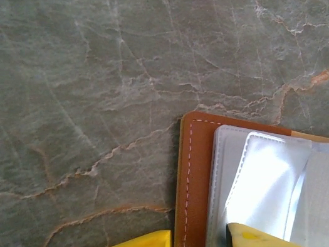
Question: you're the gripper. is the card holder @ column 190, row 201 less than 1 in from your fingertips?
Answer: Yes

